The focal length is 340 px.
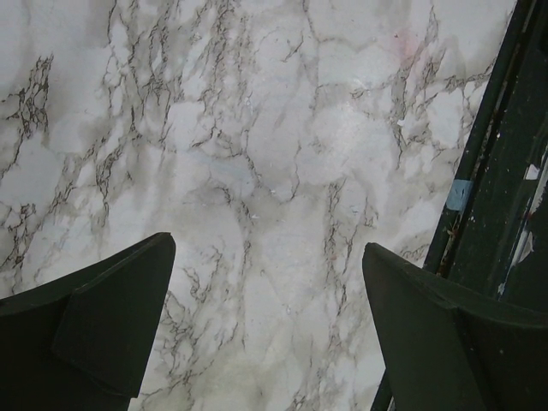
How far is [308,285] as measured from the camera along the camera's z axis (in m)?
0.313

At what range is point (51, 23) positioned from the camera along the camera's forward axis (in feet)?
0.885

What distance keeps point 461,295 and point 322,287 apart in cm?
23.5

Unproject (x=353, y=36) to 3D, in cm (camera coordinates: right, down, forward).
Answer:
(7.1, -16.0, 30.8)

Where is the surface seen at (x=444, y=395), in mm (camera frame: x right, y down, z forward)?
(38, 41, 74)

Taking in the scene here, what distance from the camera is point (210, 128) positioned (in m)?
0.293

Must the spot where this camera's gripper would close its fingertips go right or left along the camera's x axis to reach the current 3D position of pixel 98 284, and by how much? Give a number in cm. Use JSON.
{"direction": "left", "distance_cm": 4.2}

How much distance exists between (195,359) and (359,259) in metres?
0.176

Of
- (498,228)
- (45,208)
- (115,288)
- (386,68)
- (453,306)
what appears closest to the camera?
(453,306)

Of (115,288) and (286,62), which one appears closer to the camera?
(115,288)

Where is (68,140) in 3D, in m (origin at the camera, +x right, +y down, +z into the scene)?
(-0.172, -0.057, 0.276)

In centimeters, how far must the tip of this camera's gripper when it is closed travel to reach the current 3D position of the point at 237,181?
15.8

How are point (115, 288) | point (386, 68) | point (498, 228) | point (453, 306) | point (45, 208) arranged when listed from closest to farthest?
point (453, 306), point (115, 288), point (45, 208), point (386, 68), point (498, 228)

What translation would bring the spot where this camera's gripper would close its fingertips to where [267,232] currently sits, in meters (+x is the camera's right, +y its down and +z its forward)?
(-0.001, 0.002, 0.156)

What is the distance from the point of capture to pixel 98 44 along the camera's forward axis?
0.905 feet

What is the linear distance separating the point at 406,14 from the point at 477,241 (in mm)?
233

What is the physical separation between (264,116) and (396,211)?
0.154 meters

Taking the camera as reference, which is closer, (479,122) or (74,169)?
(74,169)

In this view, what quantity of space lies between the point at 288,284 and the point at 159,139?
0.565 ft

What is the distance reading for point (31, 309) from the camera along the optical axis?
6.8 centimetres

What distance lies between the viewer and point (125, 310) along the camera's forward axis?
0.343 feet

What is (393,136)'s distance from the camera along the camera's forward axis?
318 millimetres

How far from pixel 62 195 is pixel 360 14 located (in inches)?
12.14

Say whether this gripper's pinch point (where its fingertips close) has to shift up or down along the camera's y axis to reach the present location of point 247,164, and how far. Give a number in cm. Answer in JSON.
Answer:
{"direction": "up", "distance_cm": 5.9}

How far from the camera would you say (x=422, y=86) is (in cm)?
32.0

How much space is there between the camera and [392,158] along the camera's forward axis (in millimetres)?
320

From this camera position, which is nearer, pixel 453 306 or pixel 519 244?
pixel 453 306
